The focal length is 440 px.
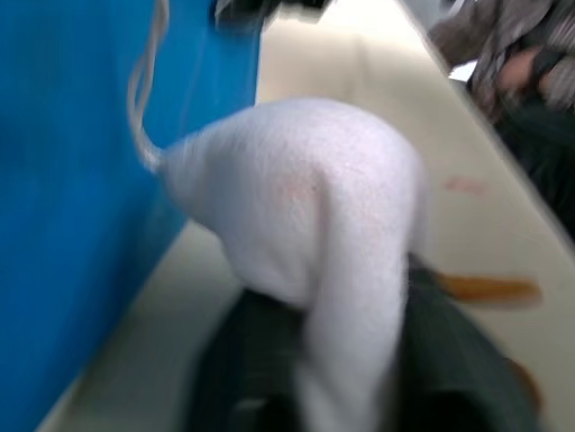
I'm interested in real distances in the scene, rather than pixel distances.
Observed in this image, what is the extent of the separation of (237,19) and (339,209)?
0.315ft

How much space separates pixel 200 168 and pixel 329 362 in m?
0.038

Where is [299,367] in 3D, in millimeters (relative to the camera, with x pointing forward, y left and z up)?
(61, -2, -21)

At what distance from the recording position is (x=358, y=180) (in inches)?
2.46

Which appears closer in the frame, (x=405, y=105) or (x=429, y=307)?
(x=429, y=307)

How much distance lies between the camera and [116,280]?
10.7 centimetres

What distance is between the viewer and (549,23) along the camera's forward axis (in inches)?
31.55

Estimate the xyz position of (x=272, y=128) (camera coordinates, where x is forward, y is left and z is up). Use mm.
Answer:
(68, 2, 13)

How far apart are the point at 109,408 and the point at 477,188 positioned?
0.185 metres

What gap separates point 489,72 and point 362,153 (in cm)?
99.7

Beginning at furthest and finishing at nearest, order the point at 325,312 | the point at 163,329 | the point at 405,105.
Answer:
the point at 405,105, the point at 163,329, the point at 325,312

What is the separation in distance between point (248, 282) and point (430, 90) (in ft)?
0.958

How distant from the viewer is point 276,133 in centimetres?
6.7

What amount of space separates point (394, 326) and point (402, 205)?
0.057 feet

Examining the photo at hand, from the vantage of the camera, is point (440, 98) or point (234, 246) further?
point (440, 98)

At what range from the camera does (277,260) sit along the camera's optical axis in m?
0.063

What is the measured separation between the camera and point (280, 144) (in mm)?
65

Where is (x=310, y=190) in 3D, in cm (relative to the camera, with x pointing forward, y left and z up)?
(6.1, -0.3, 0.4)

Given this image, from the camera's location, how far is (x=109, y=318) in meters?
0.109

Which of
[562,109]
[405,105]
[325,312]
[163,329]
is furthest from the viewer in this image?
[562,109]

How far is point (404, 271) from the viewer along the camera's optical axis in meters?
0.064

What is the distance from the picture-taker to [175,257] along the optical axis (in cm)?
13.5

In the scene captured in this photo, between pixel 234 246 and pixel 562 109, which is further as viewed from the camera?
pixel 562 109
